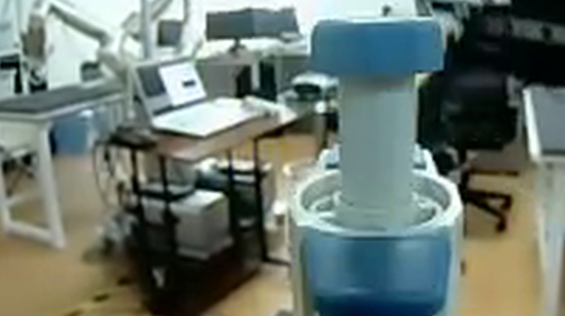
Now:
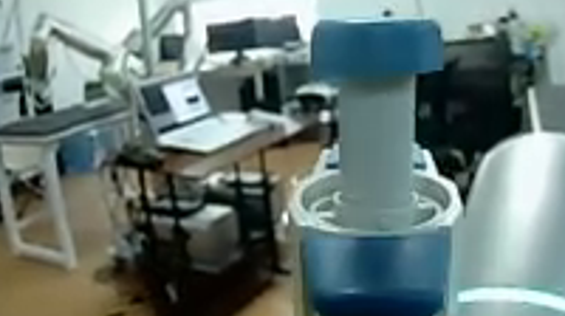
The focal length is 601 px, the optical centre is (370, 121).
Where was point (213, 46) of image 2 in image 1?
[211, 33]
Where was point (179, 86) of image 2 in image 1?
[176, 69]
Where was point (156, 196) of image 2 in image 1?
[148, 179]
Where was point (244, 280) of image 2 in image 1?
[232, 267]
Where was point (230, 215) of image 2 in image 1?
[221, 202]
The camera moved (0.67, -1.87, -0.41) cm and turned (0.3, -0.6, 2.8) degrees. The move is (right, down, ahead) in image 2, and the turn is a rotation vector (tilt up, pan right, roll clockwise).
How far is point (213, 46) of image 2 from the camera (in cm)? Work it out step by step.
Match in image 1: (211, 33)
Lens distortion: small
Corrected for the turn = (211, 33) rotated by (-0.3, 0.6, -2.8) degrees = (214, 44)
Parallax in y = 44 - 46 = -2 px, too small to triangulate
Depth ≈ 606.8 cm
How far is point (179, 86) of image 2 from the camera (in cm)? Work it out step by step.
Match in image 1: (176, 69)
Lens distortion: too large to triangulate
Depth ≈ 238.3 cm
